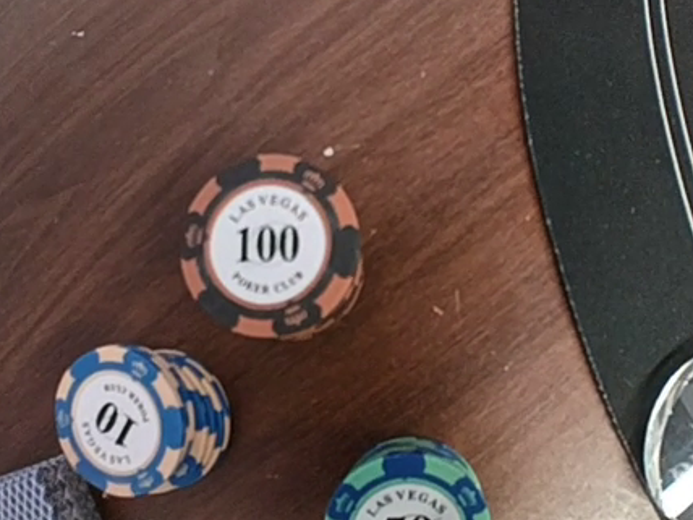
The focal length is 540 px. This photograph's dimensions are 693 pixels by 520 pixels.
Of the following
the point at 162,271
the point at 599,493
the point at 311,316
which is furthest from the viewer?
the point at 162,271

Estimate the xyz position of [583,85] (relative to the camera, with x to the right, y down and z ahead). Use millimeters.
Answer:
(72, -54, 151)

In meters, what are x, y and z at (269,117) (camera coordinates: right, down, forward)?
(-0.024, -0.044, 0.163)

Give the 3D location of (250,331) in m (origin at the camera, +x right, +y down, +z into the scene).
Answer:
(-0.020, 0.015, 0.114)

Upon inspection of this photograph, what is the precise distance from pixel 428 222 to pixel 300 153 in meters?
0.04

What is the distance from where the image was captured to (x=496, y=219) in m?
0.15

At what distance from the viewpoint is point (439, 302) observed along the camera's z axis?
0.15 m

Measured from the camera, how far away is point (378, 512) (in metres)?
0.12

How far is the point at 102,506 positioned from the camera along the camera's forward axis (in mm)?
154

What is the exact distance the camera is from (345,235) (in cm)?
11.5

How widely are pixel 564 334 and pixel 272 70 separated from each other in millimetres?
119

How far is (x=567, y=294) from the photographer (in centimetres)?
14.5

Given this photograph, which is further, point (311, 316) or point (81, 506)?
point (81, 506)

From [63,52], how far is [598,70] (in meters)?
0.19

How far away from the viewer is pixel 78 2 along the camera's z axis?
0.18 m

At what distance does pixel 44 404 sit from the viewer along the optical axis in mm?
161

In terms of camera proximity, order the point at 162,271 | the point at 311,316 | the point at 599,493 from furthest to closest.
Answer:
the point at 162,271, the point at 599,493, the point at 311,316

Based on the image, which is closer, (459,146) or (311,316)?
(311,316)

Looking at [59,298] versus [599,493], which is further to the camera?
[59,298]

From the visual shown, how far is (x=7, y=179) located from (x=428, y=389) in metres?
0.16

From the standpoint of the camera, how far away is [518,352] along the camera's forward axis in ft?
0.48

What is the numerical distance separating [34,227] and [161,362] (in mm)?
79
